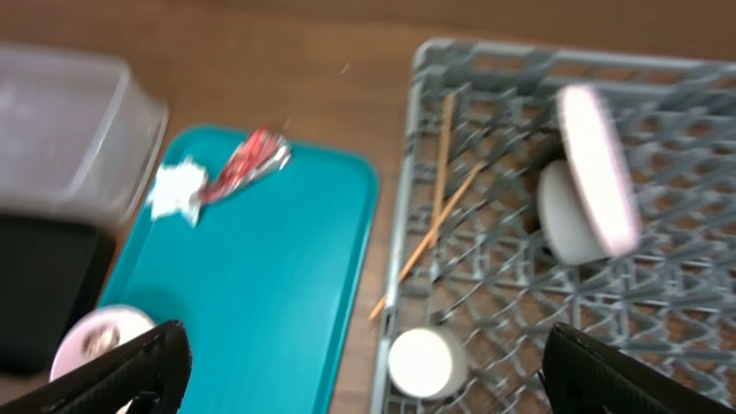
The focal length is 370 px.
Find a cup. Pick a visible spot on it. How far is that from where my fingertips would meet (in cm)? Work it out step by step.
Where the fingertips would meet: pixel (363, 343), depth ~ 9.5 cm
Cup: pixel (428, 357), depth ~ 32.9 cm
Forward = object depth - fingertip depth = 32.9 - 9.5 = 23.4 cm
Right of the fingertips ~ 5.7 cm
Down from the fingertips ~ 9.9 cm
Total distance = sqrt(forward**2 + right**2 + down**2) = sqrt(23.4**2 + 5.7**2 + 9.9**2) = 26.0 cm
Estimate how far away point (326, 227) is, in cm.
48.4
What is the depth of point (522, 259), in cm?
44.4
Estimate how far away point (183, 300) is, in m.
0.461
